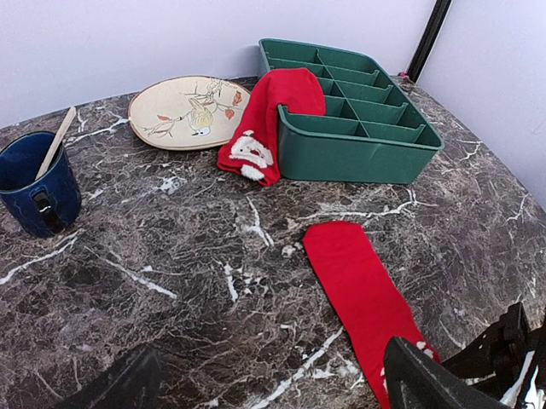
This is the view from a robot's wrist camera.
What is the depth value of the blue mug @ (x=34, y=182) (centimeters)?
20.3 centimeters
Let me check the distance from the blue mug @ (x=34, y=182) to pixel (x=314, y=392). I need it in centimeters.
30.6 centimeters
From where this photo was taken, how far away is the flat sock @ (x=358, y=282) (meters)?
0.286 meters
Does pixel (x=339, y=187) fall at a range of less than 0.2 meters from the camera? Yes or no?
no
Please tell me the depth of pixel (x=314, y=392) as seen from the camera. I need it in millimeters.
215 millimeters
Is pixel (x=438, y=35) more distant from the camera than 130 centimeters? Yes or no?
no
